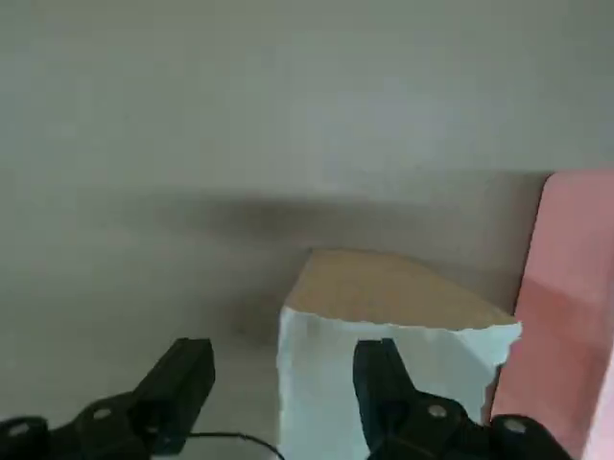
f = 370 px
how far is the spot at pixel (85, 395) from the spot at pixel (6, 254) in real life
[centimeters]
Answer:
12.9 cm
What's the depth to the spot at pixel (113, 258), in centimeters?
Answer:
28.1 cm
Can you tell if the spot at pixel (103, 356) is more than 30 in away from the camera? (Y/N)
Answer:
N
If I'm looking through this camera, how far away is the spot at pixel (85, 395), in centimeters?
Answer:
30.2 cm
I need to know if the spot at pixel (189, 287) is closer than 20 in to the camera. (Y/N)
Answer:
Y
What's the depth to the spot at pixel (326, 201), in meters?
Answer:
0.269 m
